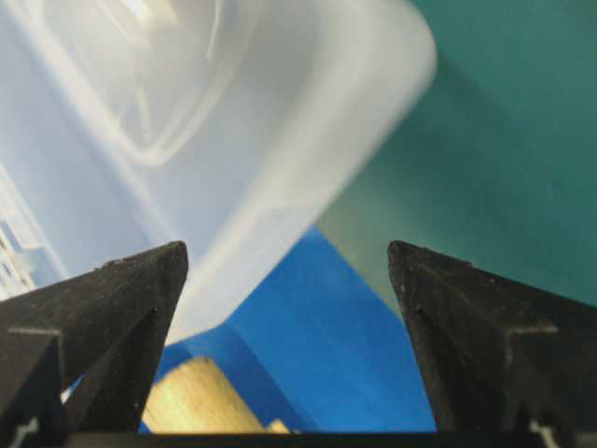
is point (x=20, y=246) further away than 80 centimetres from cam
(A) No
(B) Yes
A
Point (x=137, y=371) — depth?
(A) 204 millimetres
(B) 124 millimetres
B
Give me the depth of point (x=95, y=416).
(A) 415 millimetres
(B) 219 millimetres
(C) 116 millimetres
C
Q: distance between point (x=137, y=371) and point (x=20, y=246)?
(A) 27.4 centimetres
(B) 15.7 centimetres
A
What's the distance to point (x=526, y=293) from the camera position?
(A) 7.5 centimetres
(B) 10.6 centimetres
B
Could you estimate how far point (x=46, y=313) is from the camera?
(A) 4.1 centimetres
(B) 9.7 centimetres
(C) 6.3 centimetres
B
